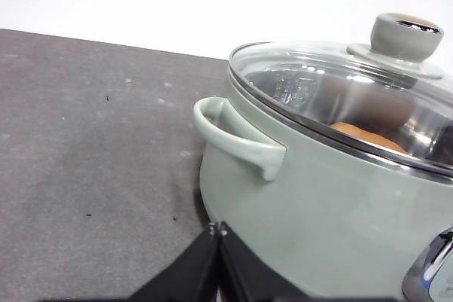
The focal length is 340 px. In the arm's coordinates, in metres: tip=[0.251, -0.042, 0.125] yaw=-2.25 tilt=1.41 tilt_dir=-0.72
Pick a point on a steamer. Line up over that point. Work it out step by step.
Steamer: at (325, 208)
Spot straight below the gripper: below the picture
Error right in the picture ≈ 0.063 m
Error up in the picture ≈ 0.047 m
Picture right, in the arm's axes = (cos(yaw), sin(yaw)) = (cos(-2.25), sin(-2.25)) = (-0.628, -0.778)
Picture up, in the arm's axes = (-sin(yaw), cos(yaw)) = (0.778, -0.628)
Move = error right × picture right + error up × picture up = 0.063 × (-0.628, -0.778) + 0.047 × (0.778, -0.628) = (-0.003, -0.079) m
Target = tip + move = (0.251, -0.042) + (-0.003, -0.079) = (0.248, -0.121) m
Length of the move = √((-0.003)² + (-0.079)²) = 0.079 m
Lined up before the move (within 0.02 m)? 0.079 ≥ 0.02, so no
